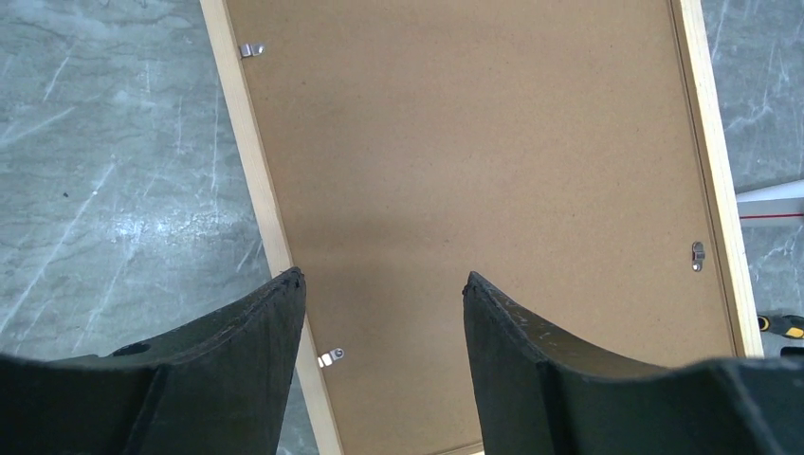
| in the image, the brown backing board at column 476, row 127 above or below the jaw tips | above |
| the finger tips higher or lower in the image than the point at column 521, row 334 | higher |
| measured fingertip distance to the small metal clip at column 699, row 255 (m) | 0.368 |
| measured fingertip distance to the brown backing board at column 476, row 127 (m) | 0.213 |
